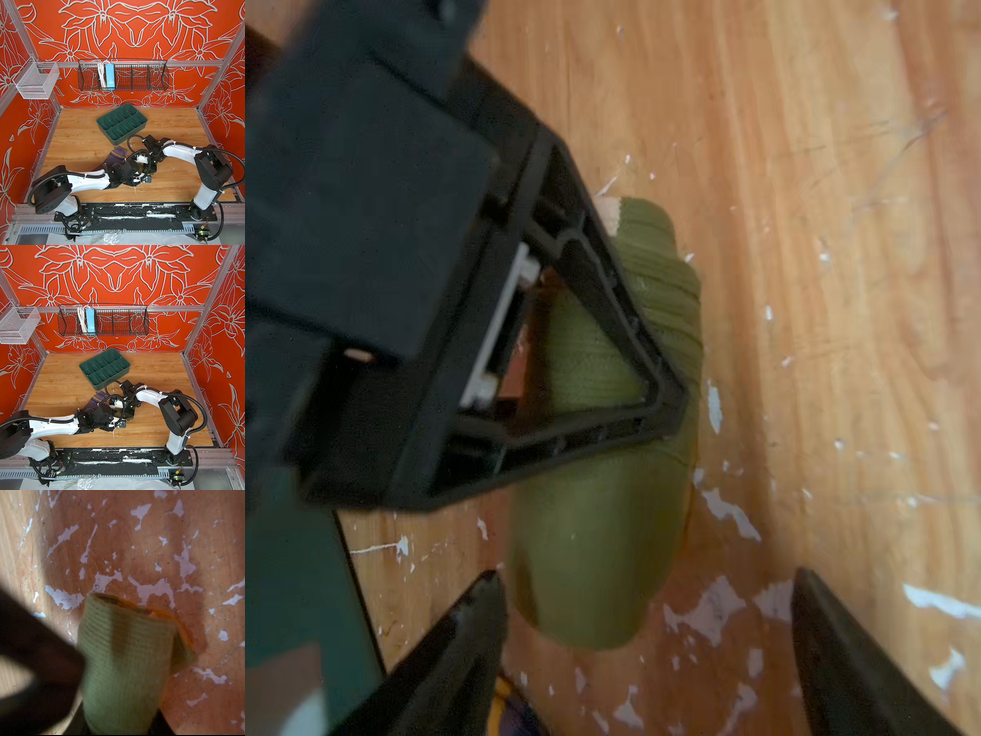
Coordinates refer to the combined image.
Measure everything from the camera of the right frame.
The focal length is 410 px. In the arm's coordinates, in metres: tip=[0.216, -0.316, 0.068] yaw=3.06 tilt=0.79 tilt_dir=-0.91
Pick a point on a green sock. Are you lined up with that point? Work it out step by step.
Green sock: at (605, 510)
Going straight down, the gripper lands at: (726, 530)
Offset right in the image ≈ -0.013 m
Offset up in the image ≈ 0.015 m
Image right, in the arm's axes = (cos(yaw), sin(yaw)) = (cos(3.06), sin(3.06)) = (-0.997, 0.082)
Image up, in the arm's axes = (-sin(yaw), cos(yaw)) = (-0.082, -0.997)
Move = offset right * image right + offset up * image up = -0.013 * (-0.997, 0.082) + 0.015 * (-0.082, -0.997) = (0.012, -0.016) m
Goal = tip + move = (0.216, -0.316) + (0.012, -0.016) = (0.228, -0.332) m
Distance to move = sqrt(0.012^2 + (-0.016)^2) = 0.02000 m
Lined up (within 0.02 m)? 0.02000 >= 0.02, so no
